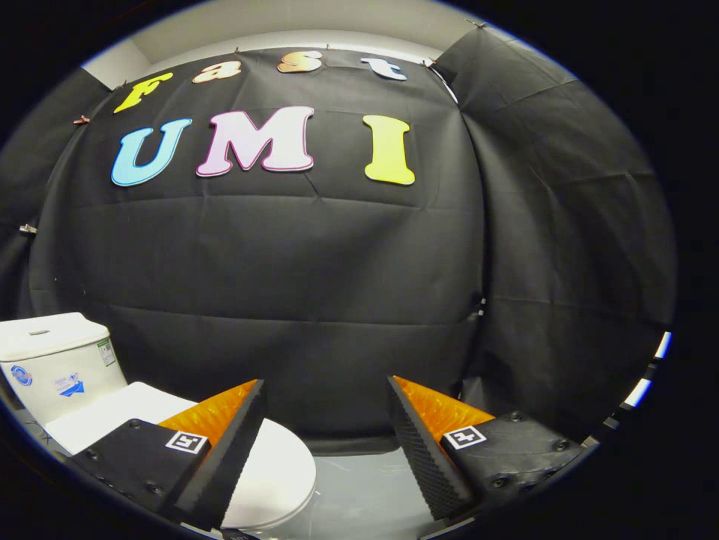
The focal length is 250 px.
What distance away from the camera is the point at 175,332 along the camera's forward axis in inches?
21.26

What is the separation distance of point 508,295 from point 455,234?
0.280 m

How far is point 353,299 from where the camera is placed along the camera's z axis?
0.673 meters

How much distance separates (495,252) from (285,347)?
28.59 inches

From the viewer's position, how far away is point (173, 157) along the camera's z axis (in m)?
0.549

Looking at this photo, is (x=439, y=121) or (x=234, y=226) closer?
(x=234, y=226)

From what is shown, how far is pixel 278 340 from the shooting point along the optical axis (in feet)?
2.029

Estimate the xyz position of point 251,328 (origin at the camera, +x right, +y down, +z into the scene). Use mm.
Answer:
(-290, 183, 602)

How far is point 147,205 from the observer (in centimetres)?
52.8

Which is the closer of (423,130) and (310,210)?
(310,210)

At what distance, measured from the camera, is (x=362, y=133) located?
27.26 inches

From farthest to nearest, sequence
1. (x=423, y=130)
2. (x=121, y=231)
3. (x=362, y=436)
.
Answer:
(x=423, y=130), (x=362, y=436), (x=121, y=231)

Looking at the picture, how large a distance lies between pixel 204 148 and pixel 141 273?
1.633ft

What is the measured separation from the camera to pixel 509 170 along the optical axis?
2.109ft

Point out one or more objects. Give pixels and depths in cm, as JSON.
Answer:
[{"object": "black booth wall", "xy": [289, 299], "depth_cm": 63.2}]

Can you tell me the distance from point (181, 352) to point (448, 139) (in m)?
1.215

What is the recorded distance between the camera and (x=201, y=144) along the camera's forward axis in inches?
22.64

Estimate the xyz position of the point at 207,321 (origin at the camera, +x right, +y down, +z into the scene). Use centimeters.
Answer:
(-41.5, 16.2, 57.1)
